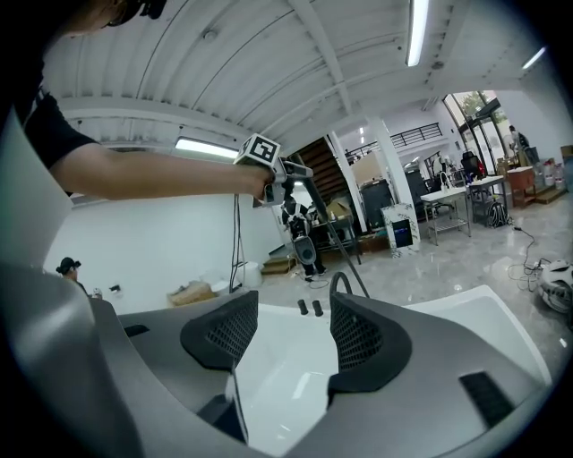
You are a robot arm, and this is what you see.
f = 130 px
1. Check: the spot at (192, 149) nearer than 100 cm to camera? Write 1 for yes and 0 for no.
0
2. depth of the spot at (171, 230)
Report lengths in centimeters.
220.0 cm.
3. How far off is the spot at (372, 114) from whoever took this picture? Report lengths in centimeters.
190.2 cm.
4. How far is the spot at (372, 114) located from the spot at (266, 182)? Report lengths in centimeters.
307.9 cm.
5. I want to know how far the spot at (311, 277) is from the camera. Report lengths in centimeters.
242.1 cm.
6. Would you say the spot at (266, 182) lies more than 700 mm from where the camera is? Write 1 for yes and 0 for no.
0
